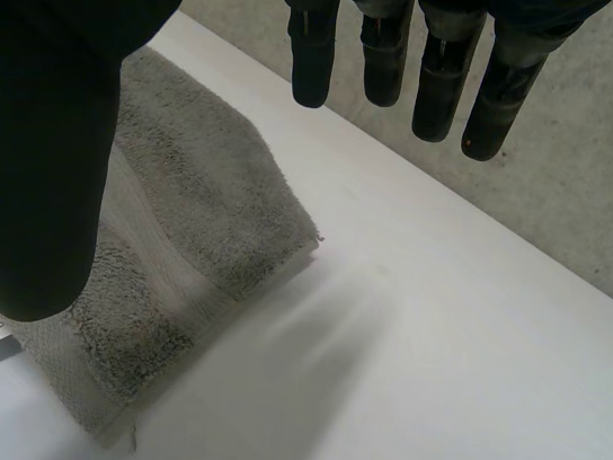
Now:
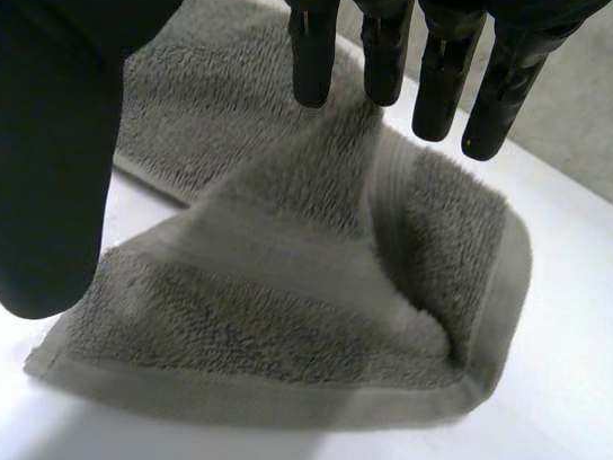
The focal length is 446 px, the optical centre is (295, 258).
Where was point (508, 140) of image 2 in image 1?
[530, 244]
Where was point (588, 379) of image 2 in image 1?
out of view
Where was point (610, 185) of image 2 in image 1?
out of view
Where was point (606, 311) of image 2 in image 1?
out of view
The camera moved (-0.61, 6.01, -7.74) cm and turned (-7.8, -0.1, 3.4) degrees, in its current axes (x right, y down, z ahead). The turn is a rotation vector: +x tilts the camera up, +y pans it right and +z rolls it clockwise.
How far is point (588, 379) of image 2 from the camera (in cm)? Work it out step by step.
Match in image 1: out of view, so can't triangulate
Estimated depth ≈ 29.1 cm
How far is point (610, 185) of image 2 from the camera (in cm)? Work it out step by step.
Match in image 1: out of view, so can't triangulate
Estimated depth ≈ 64.2 cm
